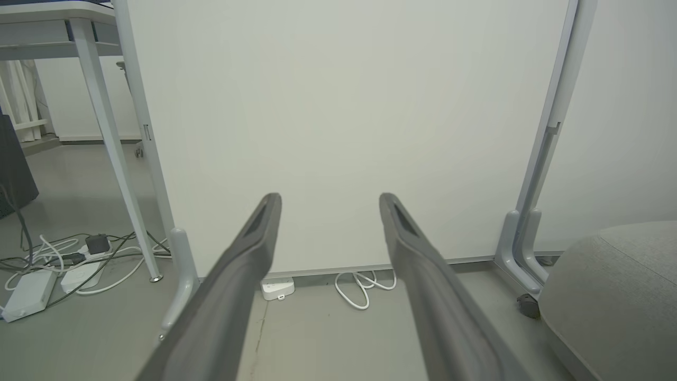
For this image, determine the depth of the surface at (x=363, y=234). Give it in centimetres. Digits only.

73.3

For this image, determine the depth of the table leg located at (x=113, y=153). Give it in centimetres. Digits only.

69.6

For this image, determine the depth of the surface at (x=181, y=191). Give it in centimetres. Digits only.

62.9

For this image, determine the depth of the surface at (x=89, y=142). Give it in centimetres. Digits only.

267.1

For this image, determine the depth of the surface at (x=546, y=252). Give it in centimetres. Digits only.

84.6

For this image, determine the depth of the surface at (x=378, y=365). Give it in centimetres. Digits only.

58.0

